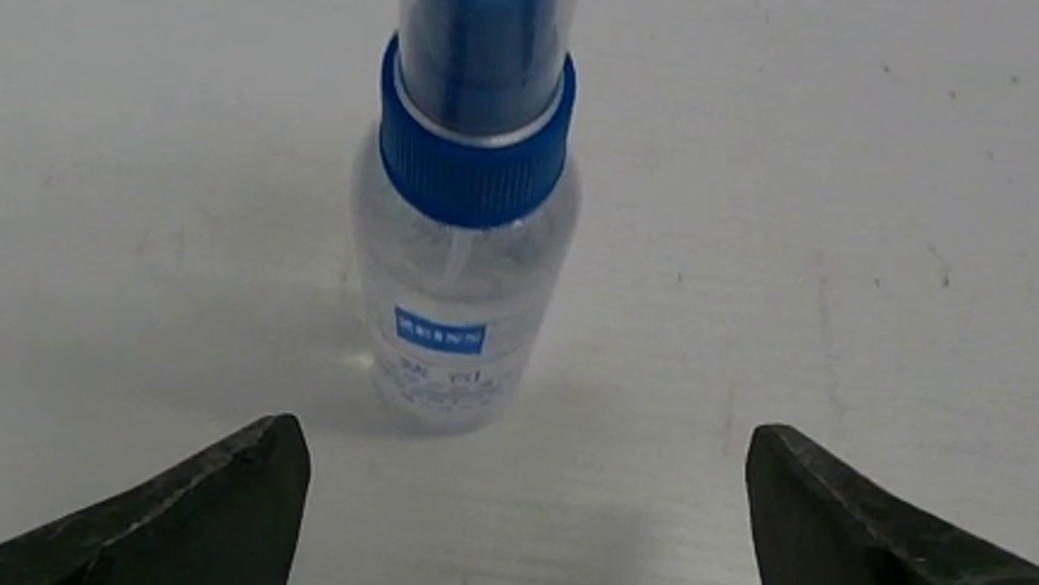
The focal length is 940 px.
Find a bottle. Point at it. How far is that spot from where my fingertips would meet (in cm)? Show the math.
Where the fingertips would meet: pixel (521, 444), depth ≈ 14.9 cm
Bottle: pixel (464, 192), depth ≈ 11.1 cm
Ahead = object depth - fingertip depth = 11.1 - 14.9 = -3.8 cm
Right of the fingertips ≈ -0.5 cm
Down from the fingertips ≈ -3.4 cm
Straight-line distance = √(ahead² + right² + down²) = √((-3.8)² + (-0.5)² + (-3.4)²) = 5.1 cm
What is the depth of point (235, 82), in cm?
22.0
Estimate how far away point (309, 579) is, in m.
0.185
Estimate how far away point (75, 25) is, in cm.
21.9
